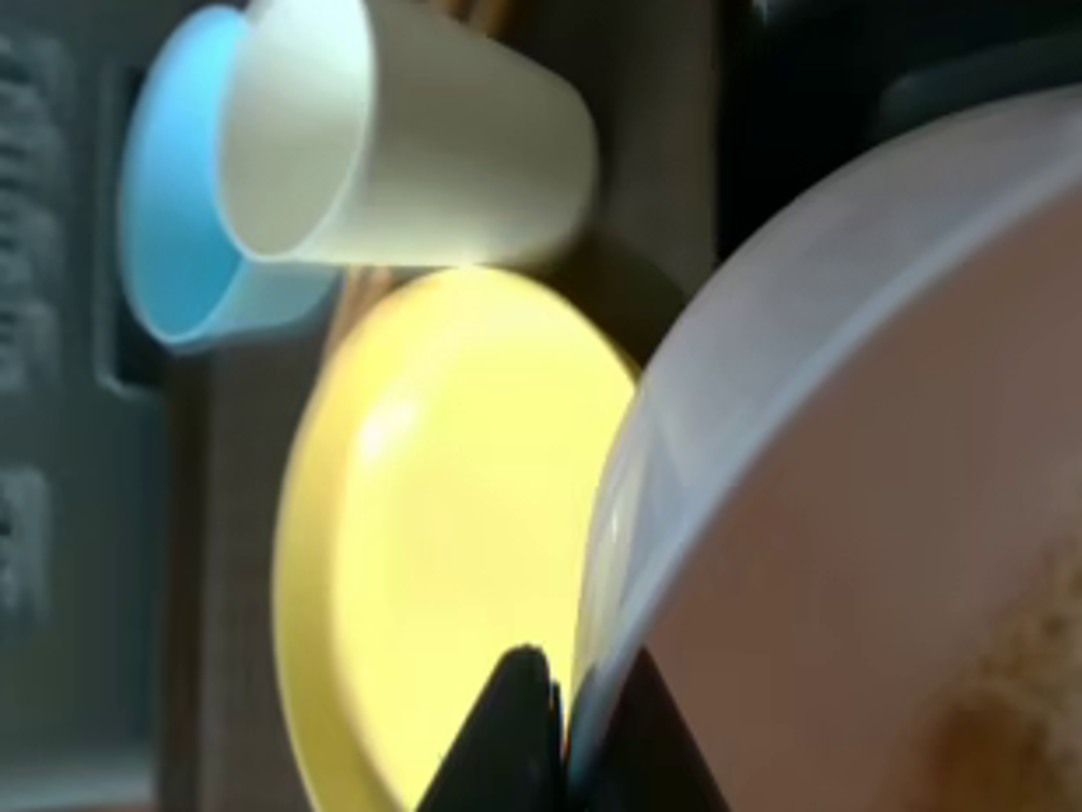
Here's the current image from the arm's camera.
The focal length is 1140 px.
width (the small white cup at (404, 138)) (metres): 0.06
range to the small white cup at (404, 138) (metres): 0.26
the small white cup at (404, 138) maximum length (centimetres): 10
